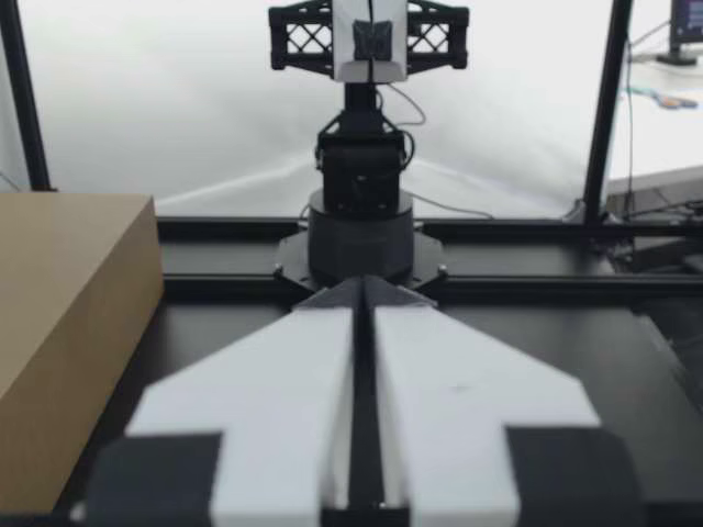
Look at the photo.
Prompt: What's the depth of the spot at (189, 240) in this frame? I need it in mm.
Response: Somewhere near 918 mm.

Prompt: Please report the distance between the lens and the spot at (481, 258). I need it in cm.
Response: Depth: 87.8 cm.

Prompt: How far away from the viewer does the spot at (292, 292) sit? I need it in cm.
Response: Roughly 79.2 cm.

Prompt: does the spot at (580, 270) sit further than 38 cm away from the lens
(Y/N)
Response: Y.

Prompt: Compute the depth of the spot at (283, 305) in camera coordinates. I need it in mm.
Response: 776 mm.

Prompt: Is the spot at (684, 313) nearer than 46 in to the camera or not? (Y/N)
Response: Y.

